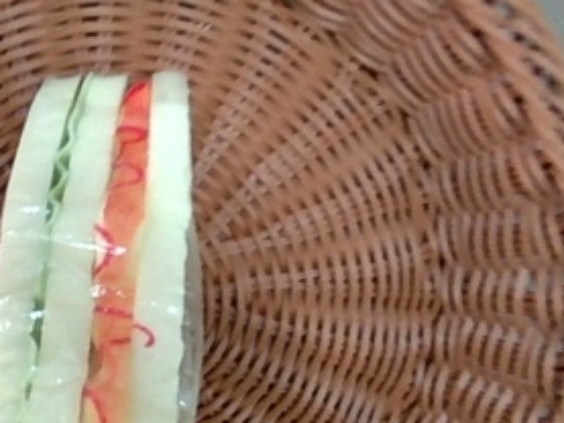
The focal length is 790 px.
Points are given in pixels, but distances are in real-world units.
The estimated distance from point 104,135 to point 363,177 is 3.8 inches.
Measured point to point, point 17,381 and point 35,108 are 3.2 inches apart.
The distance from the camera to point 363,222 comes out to 10.8 inches.
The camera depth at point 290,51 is 10.4 inches.
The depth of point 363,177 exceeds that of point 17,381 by 3.9 inches.
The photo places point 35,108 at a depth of 8.5 inches.
